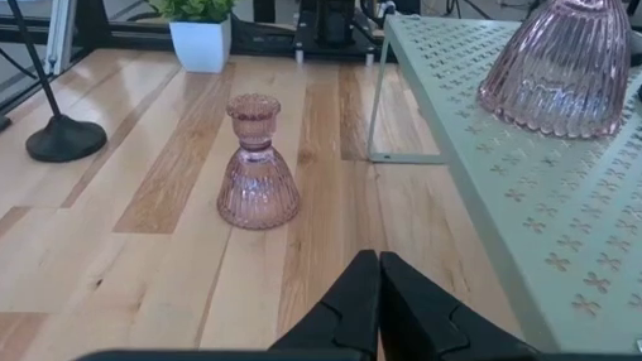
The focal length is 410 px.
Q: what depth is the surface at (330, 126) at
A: 464 millimeters
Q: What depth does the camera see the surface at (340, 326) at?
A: 65 millimeters
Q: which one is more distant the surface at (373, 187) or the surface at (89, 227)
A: The surface at (373, 187)
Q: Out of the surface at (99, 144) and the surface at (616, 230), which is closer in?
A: The surface at (616, 230)
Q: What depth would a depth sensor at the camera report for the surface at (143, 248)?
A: 302 millimeters
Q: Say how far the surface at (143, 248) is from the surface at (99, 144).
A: 157 millimeters
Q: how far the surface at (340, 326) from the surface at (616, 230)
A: 112 millimeters
